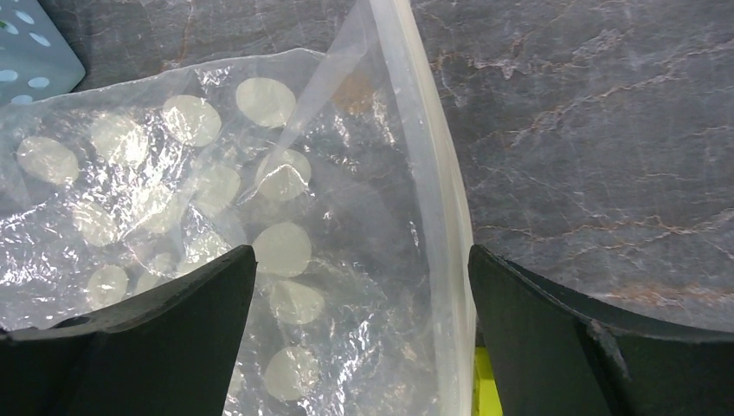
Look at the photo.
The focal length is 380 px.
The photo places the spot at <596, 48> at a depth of 16.8 centimeters.
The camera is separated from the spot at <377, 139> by 19.7 centimeters.
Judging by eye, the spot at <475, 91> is 18.0 centimeters from the camera.
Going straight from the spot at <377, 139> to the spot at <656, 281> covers 14.8 centimeters.
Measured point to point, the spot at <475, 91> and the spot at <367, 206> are 7.9 centimeters apart.
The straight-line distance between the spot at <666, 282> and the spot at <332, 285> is 16.2 centimeters.
